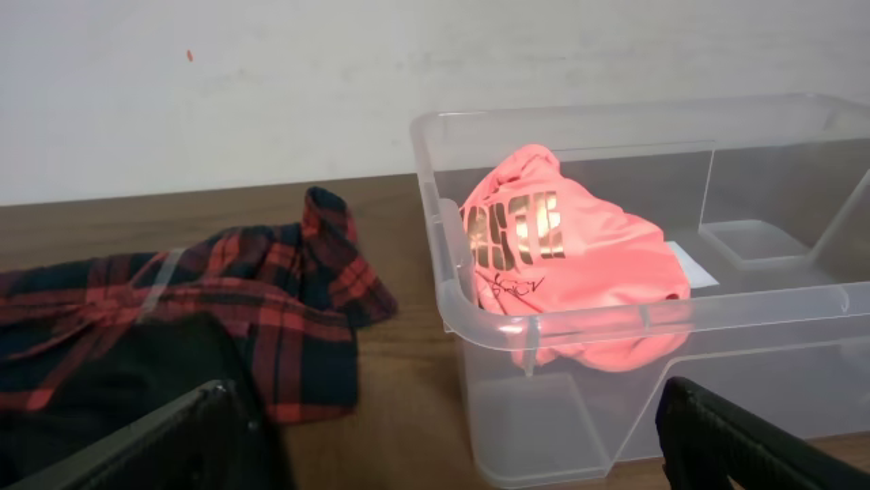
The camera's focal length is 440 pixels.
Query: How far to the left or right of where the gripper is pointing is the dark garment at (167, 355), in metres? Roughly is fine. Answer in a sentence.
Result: The lateral shift required before the jaws line up with the dark garment at (167, 355) is 0.15 metres to the left.
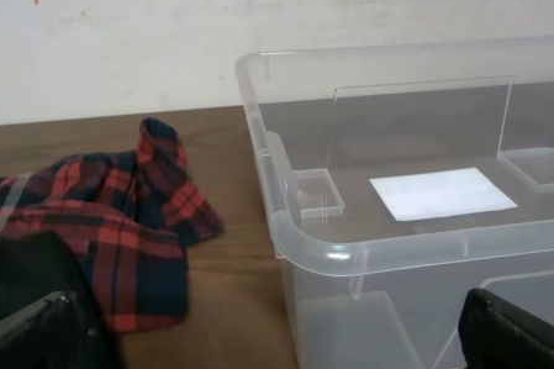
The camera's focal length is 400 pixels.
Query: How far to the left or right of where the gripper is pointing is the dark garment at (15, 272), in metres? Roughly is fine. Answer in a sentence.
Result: The lateral shift required before the jaws line up with the dark garment at (15, 272) is 0.15 metres to the left.
